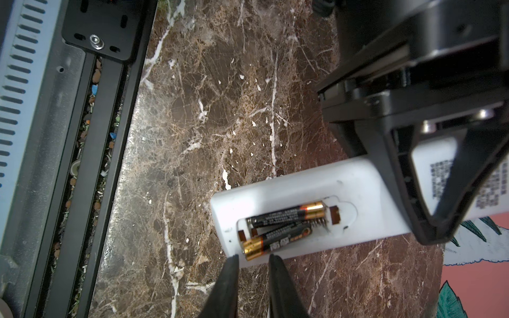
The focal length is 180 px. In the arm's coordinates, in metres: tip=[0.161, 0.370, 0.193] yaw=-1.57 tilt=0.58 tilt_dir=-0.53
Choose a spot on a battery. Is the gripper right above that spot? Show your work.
Battery: pixel (273, 240)
Going straight down, the gripper lands at: (246, 260)
Offset right in the image ≈ 0.015 m
Offset up in the image ≈ 0.010 m
Image right, in the arm's axes = (cos(yaw), sin(yaw)) = (cos(-1.57), sin(-1.57)) = (0.001, -1.000)
Image up, in the arm's axes = (-sin(yaw), cos(yaw)) = (1.000, 0.001)
Move = offset right × image right + offset up × image up = 0.015 × (0.001, -1.000) + 0.010 × (1.000, 0.001) = (0.010, -0.015) m
New position = tip + move = (0.161, 0.370) + (0.010, -0.015) = (0.171, 0.355) m
Length of the move = √(0.010² + (-0.015)²) = 0.018 m
Lined up (within 0.02 m)? 0.018 < 0.02, so yes
